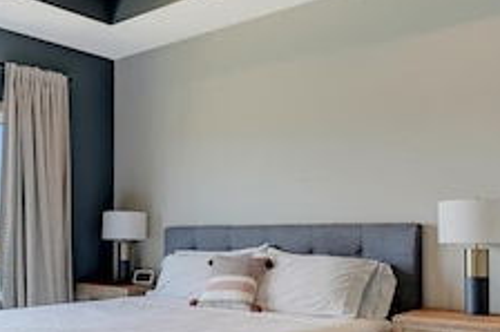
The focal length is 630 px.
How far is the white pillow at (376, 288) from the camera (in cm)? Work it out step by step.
Endpoints: (388, 264), (371, 319)
Actual size ≈ 34.2 cm
Size in the image = √((388 - 371)² + (319 - 264)²) = 58 px
Depth = focal length · actual size / size in the image = 630 · 34.2 / 58 = 371.5 cm
